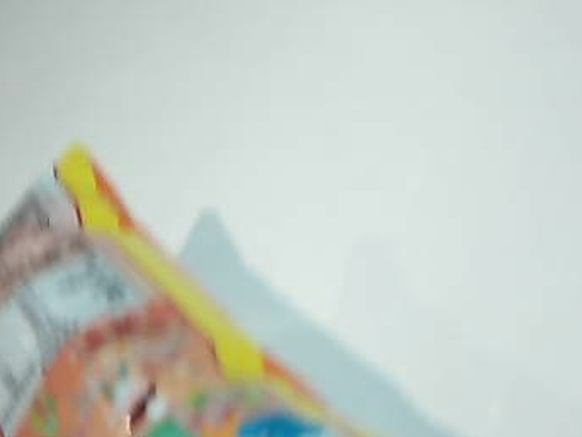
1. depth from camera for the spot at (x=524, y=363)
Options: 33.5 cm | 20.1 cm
20.1 cm
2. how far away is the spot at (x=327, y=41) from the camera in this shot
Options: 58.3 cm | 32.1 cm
32.1 cm
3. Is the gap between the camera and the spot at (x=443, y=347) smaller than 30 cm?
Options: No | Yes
Yes
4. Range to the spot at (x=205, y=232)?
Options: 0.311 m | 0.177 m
0.311 m
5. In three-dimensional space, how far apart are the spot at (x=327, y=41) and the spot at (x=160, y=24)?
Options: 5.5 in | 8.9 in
5.5 in
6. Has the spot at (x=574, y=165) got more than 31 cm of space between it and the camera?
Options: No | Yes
No
